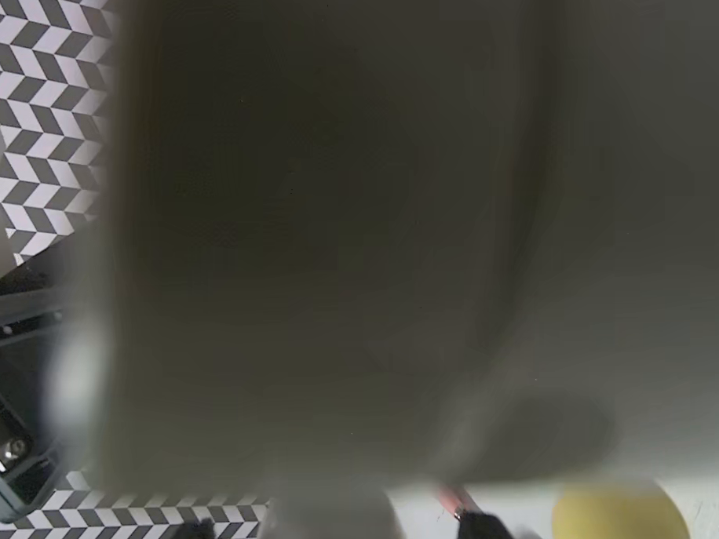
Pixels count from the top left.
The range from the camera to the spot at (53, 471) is 7 in.
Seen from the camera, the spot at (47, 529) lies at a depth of 25 in.
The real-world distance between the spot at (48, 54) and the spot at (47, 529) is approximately 21 in.
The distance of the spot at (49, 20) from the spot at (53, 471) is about 19 in.
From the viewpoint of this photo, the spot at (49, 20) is 19 in away.
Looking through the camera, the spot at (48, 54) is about 19 in away.
